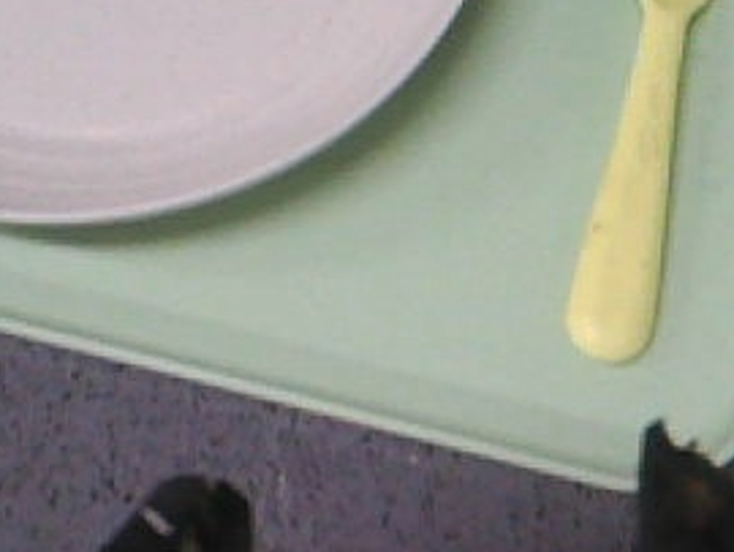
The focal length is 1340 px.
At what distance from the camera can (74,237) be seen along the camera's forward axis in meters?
0.357

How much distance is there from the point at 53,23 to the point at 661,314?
188mm

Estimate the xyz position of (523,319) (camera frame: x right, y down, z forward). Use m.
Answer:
(0.041, 0.011, 0.346)

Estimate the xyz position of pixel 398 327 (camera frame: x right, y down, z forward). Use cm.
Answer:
(0.8, 1.3, 34.6)

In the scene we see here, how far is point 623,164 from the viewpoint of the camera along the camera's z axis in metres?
0.353

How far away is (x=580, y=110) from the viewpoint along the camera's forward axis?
1.205 ft

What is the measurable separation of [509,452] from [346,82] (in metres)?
0.113

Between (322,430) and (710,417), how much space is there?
9.7 cm

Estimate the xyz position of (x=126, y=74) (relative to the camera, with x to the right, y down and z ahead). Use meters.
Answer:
(-0.067, -0.056, 0.374)

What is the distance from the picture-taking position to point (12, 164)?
1.196 ft

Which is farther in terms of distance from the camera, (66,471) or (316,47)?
(316,47)

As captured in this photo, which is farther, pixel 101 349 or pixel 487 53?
pixel 487 53

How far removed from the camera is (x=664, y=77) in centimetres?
36.2

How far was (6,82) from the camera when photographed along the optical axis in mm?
373

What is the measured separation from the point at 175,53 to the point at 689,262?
0.502 feet

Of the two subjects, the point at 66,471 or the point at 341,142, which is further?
the point at 341,142

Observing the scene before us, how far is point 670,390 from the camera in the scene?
337 mm

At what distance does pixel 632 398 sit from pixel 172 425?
11.6 cm

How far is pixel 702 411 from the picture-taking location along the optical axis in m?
0.335

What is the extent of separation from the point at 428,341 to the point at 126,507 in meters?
0.085

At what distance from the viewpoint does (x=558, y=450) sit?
33.0cm
